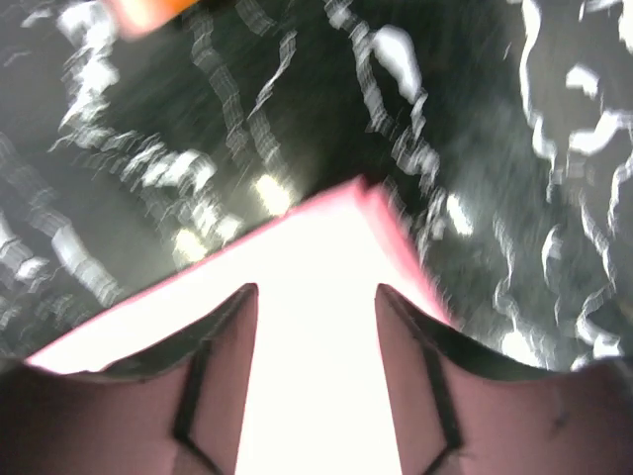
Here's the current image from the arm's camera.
- Give me the depth of the spot at <424, 276>.
[1] 0.10 m
[2] 0.19 m
[3] 0.05 m
[4] 0.36 m
- 2
- Compute the norm of the vector from the spot at <424, 276> to the spot at <374, 77>.
[1] 0.09 m
[2] 0.04 m
- 1
- What's the z-distance of the spot at <374, 77> from the camera?
[1] 0.15 m
[2] 0.24 m
[3] 0.09 m
- 1
- I want the one farther from the camera, the spot at <228, 349> or the spot at <324, 341>.
[1] the spot at <324, 341>
[2] the spot at <228, 349>
- 1
- How far from the camera would you say the spot at <277, 428> is?
[1] 0.14 m
[2] 0.50 m
[3] 0.27 m
- 3
